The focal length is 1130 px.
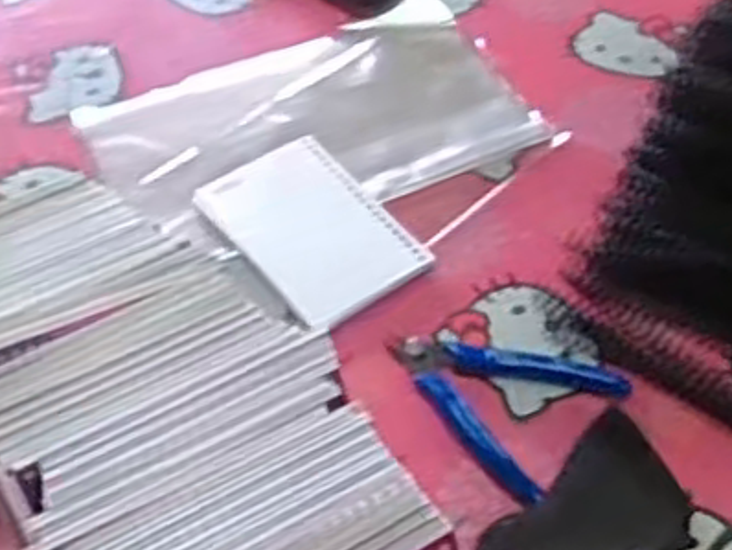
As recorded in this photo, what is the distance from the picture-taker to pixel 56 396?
1.631 feet

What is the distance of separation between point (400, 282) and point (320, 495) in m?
0.191

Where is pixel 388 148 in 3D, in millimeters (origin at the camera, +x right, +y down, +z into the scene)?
(14, -78, 697)

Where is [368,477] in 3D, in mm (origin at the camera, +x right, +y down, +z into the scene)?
(1, 81, 459)

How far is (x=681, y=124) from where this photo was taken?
0.622 meters

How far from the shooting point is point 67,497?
464 mm

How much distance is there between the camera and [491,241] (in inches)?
25.49

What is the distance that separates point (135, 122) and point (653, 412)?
378 mm

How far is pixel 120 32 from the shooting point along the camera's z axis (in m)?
0.809

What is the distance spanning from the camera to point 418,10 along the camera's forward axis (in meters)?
0.787

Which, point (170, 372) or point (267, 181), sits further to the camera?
point (267, 181)

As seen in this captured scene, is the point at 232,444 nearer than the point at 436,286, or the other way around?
the point at 232,444

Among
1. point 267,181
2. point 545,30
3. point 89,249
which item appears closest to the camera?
point 89,249

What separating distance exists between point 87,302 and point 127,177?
0.190m

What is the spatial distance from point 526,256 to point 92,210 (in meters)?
0.236

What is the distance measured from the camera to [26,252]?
54.9cm

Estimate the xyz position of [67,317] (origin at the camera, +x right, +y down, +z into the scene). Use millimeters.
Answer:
(-135, 19, 522)

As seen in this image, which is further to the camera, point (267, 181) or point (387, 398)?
point (267, 181)

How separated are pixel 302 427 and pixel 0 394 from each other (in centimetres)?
13.1

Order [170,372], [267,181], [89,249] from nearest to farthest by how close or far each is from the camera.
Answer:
1. [170,372]
2. [89,249]
3. [267,181]

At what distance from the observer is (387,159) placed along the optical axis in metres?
0.691

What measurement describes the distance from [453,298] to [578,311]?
0.068 metres

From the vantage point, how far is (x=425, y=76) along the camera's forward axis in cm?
74.0
